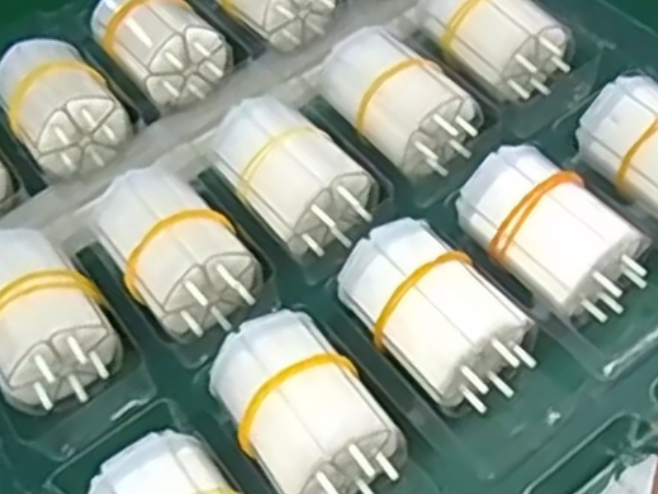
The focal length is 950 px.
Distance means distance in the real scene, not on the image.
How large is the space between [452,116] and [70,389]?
0.541ft

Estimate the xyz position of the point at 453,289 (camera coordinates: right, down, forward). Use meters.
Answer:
(0.040, 0.014, 0.298)

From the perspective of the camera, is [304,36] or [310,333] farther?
[304,36]

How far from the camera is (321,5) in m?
0.403

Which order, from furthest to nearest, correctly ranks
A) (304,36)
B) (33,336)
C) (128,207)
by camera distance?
(304,36) > (128,207) > (33,336)

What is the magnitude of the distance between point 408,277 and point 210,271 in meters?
0.069

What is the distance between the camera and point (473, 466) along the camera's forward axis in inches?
11.66

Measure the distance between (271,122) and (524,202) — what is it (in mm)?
102

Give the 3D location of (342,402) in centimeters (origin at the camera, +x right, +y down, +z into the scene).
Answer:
(0.4, 4.6, 28.4)

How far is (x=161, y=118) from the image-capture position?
15.86 inches

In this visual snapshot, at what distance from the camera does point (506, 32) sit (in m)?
0.360

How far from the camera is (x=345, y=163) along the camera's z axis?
345 mm

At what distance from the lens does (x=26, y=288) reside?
32.3 centimetres

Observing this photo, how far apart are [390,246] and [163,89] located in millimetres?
139

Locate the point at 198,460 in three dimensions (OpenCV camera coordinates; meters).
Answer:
(-0.038, 0.063, 0.285)

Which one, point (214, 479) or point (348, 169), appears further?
point (348, 169)

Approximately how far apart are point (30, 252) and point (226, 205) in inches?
2.71

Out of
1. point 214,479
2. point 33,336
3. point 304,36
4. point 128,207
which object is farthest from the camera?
point 304,36

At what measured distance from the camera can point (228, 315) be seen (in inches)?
13.22

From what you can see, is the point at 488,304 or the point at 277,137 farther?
the point at 277,137

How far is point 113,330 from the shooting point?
32.8 cm

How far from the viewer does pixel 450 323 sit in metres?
0.291

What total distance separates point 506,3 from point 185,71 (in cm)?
13.4
